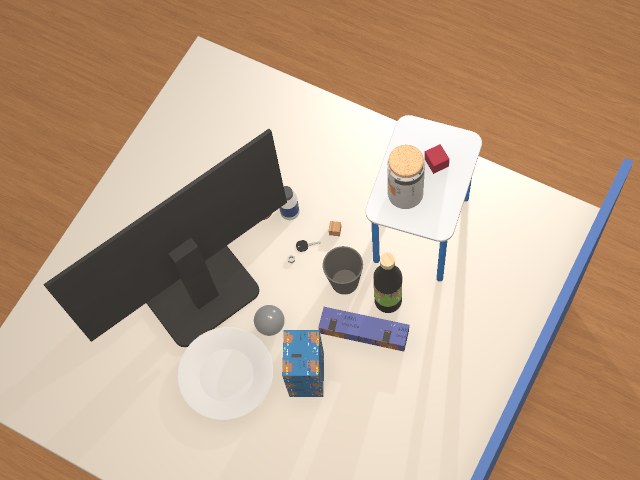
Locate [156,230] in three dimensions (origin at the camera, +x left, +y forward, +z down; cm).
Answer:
(30.7, 197.8, -1.8)

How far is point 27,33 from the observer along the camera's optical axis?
11.192 feet

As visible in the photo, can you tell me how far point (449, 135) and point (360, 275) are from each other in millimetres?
351

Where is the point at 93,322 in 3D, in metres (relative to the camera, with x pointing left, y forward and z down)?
(0.451, 2.097, 0.164)

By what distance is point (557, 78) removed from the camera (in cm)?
321.4

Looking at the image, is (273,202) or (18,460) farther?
(18,460)

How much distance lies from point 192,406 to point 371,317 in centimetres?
42.2

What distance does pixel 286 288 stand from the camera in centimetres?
233.1

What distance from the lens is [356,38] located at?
3321 millimetres

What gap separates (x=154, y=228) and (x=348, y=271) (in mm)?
530

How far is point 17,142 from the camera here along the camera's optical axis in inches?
127.89

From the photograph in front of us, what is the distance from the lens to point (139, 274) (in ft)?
6.784

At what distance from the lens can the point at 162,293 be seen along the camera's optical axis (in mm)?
2334

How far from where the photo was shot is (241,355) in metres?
2.271

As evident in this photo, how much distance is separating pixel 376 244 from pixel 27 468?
1240 mm

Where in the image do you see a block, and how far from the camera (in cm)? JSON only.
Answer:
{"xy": [436, 158], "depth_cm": 210.5}

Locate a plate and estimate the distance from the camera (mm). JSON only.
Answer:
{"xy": [225, 373], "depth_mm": 2257}

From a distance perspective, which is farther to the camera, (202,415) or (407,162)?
(202,415)

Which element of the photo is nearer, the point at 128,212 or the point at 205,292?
the point at 205,292
